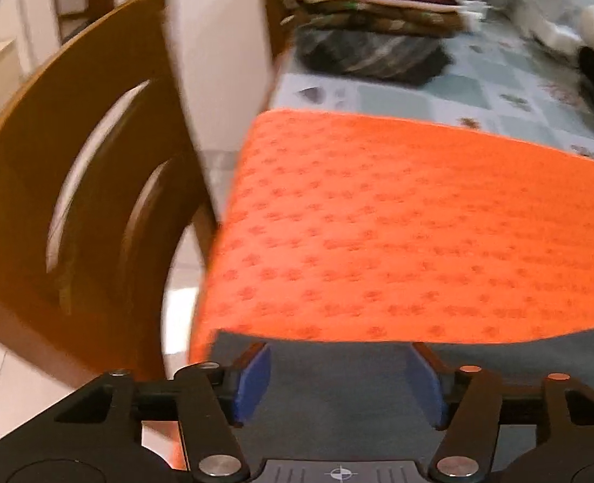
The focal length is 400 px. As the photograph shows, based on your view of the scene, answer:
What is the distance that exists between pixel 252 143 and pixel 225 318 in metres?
0.20

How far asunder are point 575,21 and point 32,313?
1.03 m

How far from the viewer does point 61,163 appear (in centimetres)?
31.0

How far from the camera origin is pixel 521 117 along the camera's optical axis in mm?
504

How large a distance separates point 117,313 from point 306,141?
9.96 inches

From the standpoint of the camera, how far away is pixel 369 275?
29.9 cm

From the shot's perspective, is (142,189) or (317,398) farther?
(142,189)

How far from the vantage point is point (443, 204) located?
35.9 centimetres

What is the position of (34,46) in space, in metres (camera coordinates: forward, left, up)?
(1.902, 1.658, 1.196)

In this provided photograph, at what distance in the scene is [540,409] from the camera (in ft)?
0.25

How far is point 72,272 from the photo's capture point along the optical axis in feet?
0.98

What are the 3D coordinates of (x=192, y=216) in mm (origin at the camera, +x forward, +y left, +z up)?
(606, 160, 38)

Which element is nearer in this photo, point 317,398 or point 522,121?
point 317,398

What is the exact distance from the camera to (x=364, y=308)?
28.0cm

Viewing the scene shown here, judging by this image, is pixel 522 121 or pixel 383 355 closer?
pixel 383 355

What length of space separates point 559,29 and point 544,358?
31.43 inches

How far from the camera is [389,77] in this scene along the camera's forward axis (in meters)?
0.50
